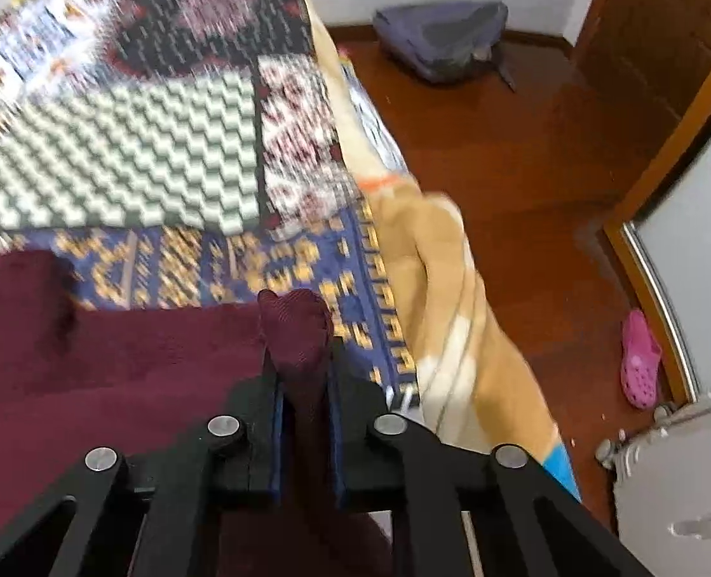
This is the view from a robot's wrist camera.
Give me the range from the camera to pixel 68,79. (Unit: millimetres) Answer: 299 millimetres.
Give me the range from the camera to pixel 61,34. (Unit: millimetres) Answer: 303 millimetres.
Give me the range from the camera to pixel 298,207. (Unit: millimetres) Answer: 269 millimetres.
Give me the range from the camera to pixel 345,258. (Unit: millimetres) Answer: 206 millimetres.
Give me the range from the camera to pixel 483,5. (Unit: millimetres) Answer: 1030 millimetres.
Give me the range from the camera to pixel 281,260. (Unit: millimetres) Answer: 205 millimetres.
